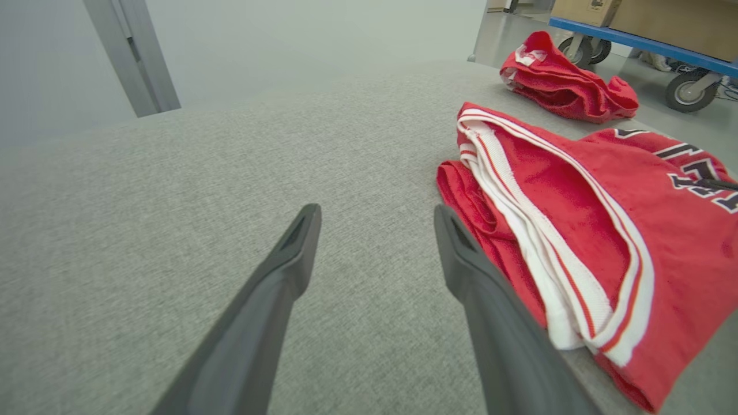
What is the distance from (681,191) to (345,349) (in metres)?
0.258

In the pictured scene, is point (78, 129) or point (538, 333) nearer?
point (538, 333)

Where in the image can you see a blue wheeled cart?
(663, 46)

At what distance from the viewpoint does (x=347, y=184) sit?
0.637 feet

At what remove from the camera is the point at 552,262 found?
157 millimetres

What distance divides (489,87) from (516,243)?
0.933ft

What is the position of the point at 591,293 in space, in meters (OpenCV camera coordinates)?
(0.118, 0.053, 0.148)

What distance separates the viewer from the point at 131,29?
421 mm

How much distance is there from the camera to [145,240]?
147 millimetres

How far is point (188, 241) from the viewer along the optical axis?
0.487ft

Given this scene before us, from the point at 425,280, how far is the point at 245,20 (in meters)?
0.598

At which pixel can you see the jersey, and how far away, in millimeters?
(577,231), 175 millimeters

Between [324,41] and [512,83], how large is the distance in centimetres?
45.9

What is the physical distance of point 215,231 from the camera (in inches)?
6.12

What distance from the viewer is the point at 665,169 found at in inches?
8.17

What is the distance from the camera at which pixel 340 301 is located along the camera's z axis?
13.2cm

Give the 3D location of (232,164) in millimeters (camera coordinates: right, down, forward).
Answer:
(-101, -23, 201)

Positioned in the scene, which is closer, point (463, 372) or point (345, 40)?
point (463, 372)

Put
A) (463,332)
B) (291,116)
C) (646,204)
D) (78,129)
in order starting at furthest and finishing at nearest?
(78,129)
(291,116)
(646,204)
(463,332)
